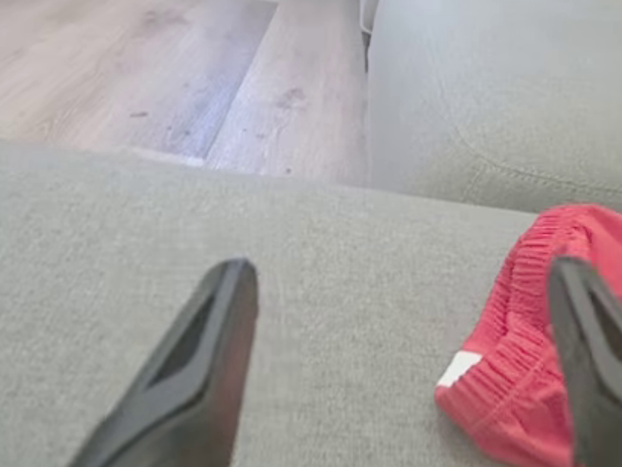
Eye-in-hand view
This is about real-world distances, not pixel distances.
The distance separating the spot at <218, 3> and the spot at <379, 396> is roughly 2064 millimeters.
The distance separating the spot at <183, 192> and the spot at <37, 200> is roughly 67 millimeters.
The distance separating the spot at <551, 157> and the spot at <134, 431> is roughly 580 millimeters.
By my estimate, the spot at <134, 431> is 76 millimeters from the camera.
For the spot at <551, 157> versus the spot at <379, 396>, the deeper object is the spot at <551, 157>.
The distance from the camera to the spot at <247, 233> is 351 millimeters.
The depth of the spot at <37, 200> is 360 millimeters.
